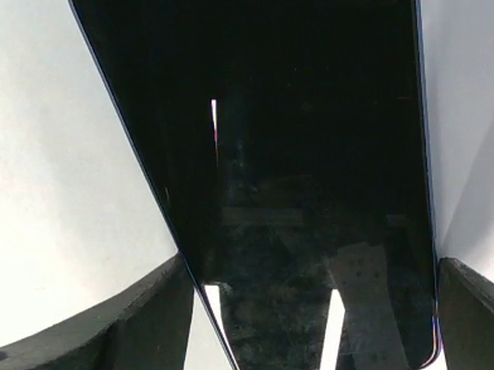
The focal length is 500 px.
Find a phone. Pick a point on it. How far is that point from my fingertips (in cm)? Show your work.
Where the fingertips would meet: pixel (308, 261), depth ≈ 14.9 cm
Phone: pixel (252, 30), depth ≈ 11.0 cm
Forward = object depth - fingertip depth = 11.0 - 14.9 = -3.9 cm
Right of the fingertips ≈ -1.2 cm
Down from the fingertips ≈ -5.6 cm
Distance = √(forward² + right² + down²) = √((-3.9)² + (-1.2)² + (-5.6)²) = 6.9 cm
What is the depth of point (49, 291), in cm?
17.8
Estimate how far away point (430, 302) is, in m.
0.16
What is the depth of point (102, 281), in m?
0.17
